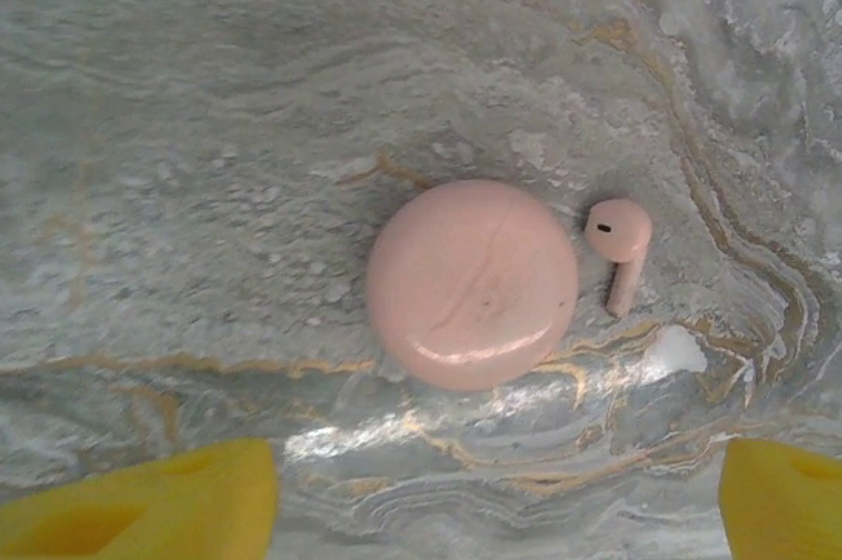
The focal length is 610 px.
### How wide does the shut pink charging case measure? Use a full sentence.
To grasp the shut pink charging case, the gripper must open about 1.9in.

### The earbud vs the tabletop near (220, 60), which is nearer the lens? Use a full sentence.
Of the earbud and the tabletop, the shallower in depth is the tabletop.

